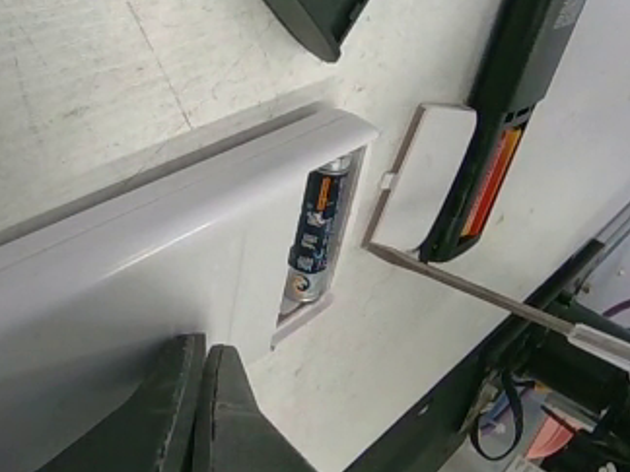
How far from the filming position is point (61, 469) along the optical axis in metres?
0.081

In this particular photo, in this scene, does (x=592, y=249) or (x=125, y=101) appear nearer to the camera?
(x=125, y=101)

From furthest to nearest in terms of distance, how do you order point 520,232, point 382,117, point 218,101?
point 520,232 → point 382,117 → point 218,101

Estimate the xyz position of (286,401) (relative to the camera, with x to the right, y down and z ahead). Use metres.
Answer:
(-0.010, 0.055, 0.255)

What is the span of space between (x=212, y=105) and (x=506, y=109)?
0.426 feet

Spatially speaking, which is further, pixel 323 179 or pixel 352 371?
pixel 352 371

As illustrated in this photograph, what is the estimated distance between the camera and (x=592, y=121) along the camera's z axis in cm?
40.5

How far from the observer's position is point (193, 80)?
0.140 meters

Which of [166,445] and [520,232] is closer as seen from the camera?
[166,445]

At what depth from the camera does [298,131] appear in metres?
0.165

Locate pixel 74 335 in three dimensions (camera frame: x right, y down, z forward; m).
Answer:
(-0.038, 0.016, 0.116)

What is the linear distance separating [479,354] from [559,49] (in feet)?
0.832

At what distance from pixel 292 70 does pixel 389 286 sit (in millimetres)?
131

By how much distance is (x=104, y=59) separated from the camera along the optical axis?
12.0 centimetres

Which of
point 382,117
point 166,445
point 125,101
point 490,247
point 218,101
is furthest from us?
point 490,247

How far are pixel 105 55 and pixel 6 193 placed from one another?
27 mm

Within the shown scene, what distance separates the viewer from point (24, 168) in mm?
117

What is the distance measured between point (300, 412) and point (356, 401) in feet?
0.173

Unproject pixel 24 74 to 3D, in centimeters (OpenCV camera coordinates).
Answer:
(-4.2, -2.4, 10.9)

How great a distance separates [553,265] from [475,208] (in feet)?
0.850

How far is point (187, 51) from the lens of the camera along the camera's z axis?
0.135m

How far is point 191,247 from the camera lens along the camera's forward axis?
0.435ft

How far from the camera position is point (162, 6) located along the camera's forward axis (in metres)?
0.125
